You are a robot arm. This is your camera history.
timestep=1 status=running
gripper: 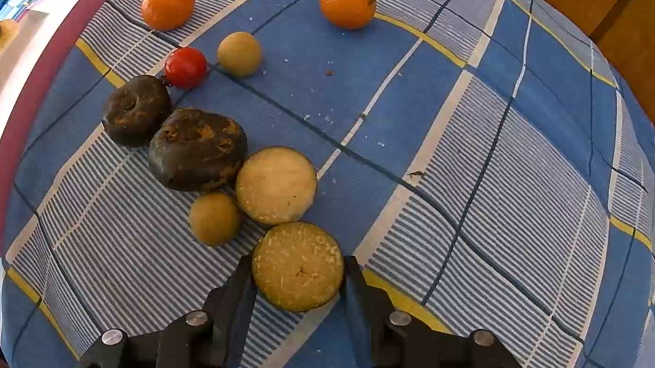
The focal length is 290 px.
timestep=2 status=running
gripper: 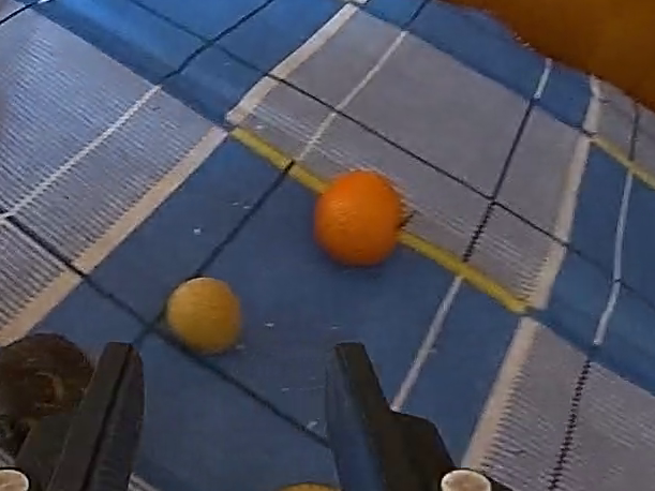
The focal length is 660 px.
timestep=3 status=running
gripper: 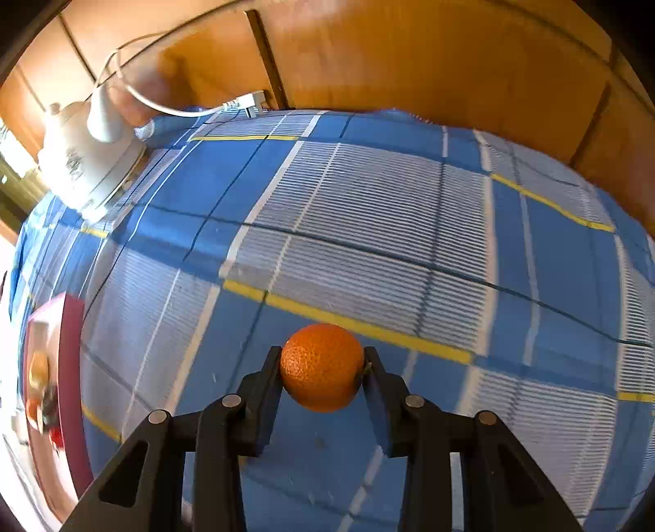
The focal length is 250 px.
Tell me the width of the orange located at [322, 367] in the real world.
Around 35 mm, I'd say.
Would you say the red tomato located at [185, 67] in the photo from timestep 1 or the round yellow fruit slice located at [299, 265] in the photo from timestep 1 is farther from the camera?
The red tomato is further away.
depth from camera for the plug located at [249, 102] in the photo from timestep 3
Around 237 mm.
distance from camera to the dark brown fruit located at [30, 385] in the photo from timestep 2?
The camera is 197 mm from the dark brown fruit located at [30, 385] in the photo from timestep 2.
